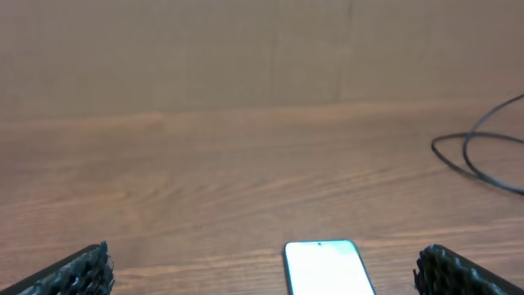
Question: Should the end effector go left or right so it's aligned with the phone located at 335,280?
Answer: With the gripper as reference, the phone located at 335,280 sits to the right.

Question: if the hand moves 2 in straight ahead, does it still fall short of the phone located at 335,280
(yes/no)
Answer: yes

